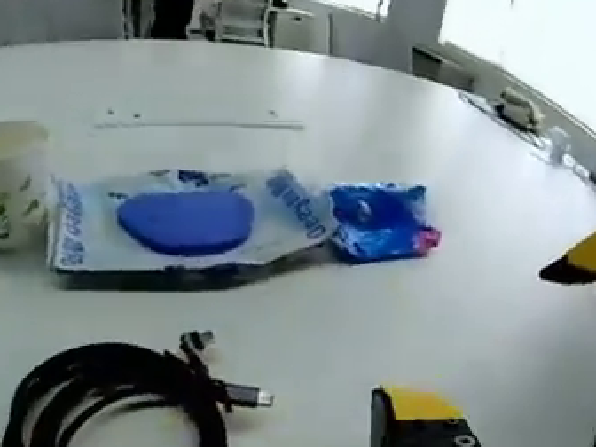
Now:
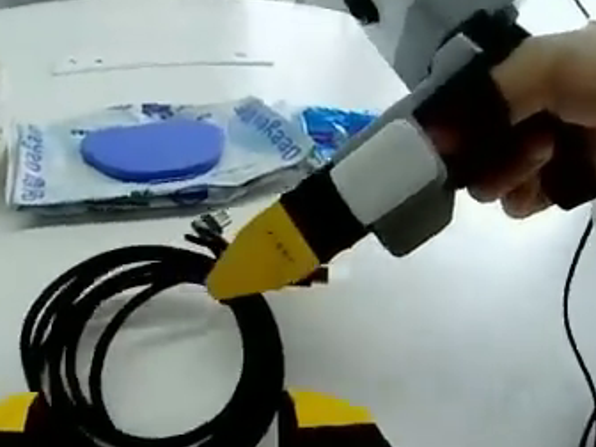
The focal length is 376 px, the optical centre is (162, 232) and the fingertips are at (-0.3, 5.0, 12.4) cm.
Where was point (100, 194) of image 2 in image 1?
[135, 265]
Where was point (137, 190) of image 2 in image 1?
[171, 265]
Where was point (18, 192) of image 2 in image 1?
[58, 256]
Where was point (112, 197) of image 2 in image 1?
[147, 270]
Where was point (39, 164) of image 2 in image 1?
[79, 227]
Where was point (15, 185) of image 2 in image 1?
[55, 248]
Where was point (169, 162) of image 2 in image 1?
[202, 237]
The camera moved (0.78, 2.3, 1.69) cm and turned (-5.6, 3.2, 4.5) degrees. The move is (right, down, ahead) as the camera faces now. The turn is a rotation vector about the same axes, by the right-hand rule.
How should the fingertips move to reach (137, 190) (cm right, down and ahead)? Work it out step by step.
Match in image 1: (171, 265)
Lens distortion: small
Corrected for the turn = (171, 265) rotated by (5.6, -3.2, -4.5) degrees = (151, 228)
Disparity in y = 228 − 190 = 38 px
Pixels from centre = 228 − 232 = -4 px
Depth = (focal length × move down − pixels from centre × move ahead) / disparity = (376 × 2.3 − (-4) × 1.69) / 38 = (864.8 − (-6.76)) / 38 = 871.56 / 38 = 22.9 cm
Right of the camera = (x − centre x) × depth / focal length = (137 − 162) × 22.9 / 376 = -1.5 cm
Down from the camera = (y − centre y) × depth / focal length = (190 − 232) × 22.9 / 376 = -2.6 cm
Offset = (right, down, depth) − fingertips = (-1.5, -2.6, 22.9) − (-0.3, 5.0, 12.4) = (-1.2, -7.6, 10.5) cm
Between the fingers? no
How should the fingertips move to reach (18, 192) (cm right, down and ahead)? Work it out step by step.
Match in image 1: (58, 256)
Lens distortion: too large to triangulate
Depth by eye ≈ 21.7 cm
Right of the camera ≈ -8.8 cm
Down from the camera ≈ -2.4 cm
Offset = (right, down, depth) − fingertips = (-8.8, -2.4, 21.7) − (-0.3, 5.0, 12.4) = (-8.5, -7.4, 9.3) cm
Between the fingers? no
